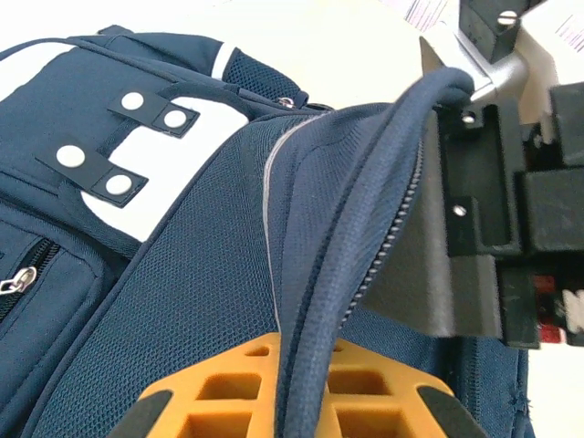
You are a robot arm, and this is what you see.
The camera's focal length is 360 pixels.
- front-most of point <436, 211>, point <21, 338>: point <436, 211>
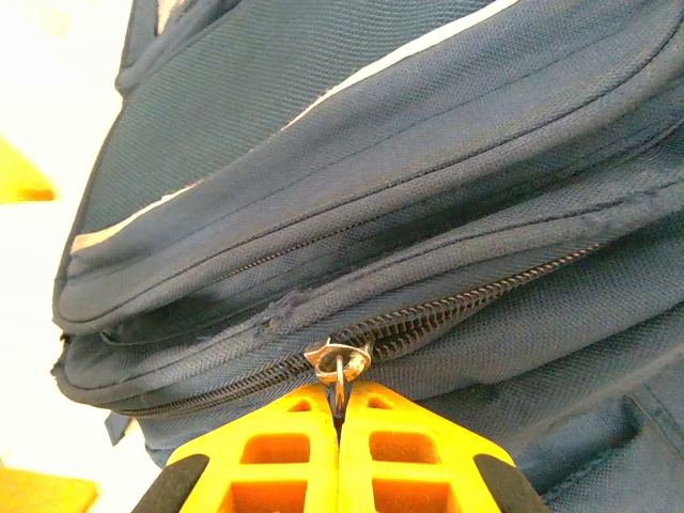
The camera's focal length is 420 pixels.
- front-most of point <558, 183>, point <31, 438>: point <558, 183>
